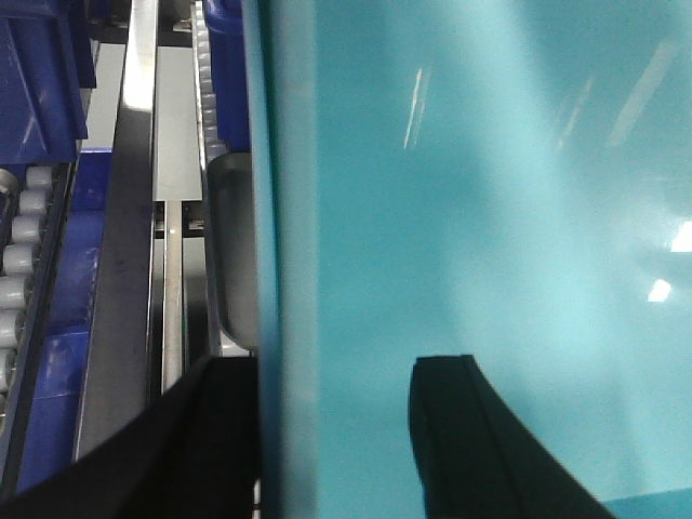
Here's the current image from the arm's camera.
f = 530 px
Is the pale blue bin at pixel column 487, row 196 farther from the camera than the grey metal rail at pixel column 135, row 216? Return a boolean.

False

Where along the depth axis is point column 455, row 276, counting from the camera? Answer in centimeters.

20.9

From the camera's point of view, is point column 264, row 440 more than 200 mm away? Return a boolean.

False

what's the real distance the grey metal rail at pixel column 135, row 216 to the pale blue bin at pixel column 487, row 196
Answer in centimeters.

36.3

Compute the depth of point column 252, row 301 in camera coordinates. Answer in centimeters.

42.6

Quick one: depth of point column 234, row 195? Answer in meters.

0.543

